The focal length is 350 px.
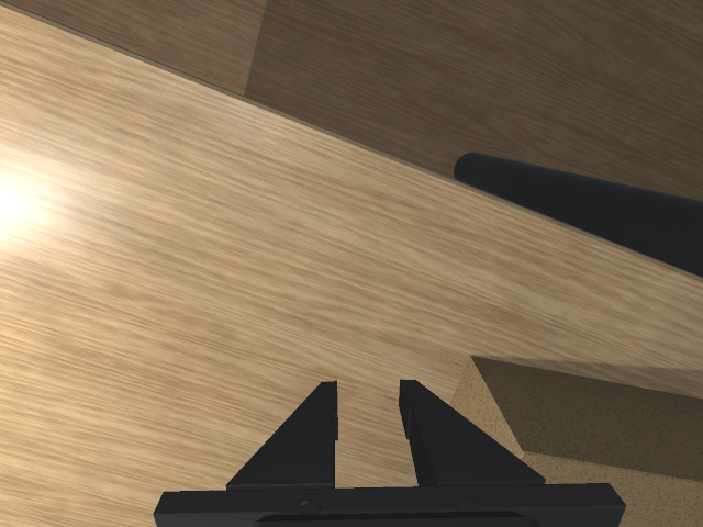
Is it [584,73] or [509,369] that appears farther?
[584,73]

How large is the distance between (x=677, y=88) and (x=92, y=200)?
1.23 m

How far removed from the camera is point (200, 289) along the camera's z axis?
0.712 feet

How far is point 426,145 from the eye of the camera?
3.039 ft

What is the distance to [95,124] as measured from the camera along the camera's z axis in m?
0.18

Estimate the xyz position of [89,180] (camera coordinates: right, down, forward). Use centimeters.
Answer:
(-14.7, -4.6, 19.1)

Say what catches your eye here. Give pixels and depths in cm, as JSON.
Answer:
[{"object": "box", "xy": [633, 446], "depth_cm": 19.1}]

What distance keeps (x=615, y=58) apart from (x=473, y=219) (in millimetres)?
975

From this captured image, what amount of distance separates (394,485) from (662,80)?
1117mm

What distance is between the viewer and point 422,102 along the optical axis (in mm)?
889

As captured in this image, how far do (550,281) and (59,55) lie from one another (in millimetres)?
293

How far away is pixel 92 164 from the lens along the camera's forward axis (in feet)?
0.62

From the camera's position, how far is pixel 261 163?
0.19 metres

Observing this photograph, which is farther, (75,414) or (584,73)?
(584,73)

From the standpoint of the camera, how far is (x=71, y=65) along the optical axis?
170mm

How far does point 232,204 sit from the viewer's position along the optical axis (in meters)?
0.20

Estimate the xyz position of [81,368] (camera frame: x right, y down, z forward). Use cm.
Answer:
(-18.7, 7.3, 23.7)
